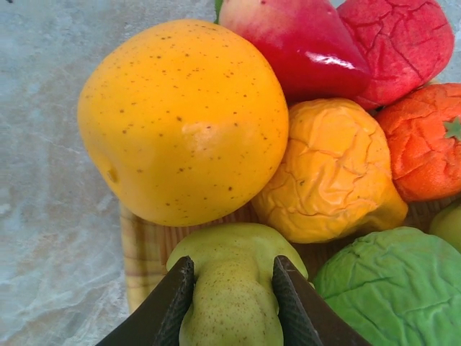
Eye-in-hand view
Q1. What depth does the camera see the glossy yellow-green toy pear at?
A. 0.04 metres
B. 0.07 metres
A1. B.

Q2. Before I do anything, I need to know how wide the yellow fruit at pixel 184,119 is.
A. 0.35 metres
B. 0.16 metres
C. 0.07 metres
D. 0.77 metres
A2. C.

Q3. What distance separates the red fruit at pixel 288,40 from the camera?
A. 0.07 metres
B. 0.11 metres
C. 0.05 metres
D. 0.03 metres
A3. B.

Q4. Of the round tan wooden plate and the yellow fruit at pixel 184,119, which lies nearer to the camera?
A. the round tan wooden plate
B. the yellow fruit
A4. B.

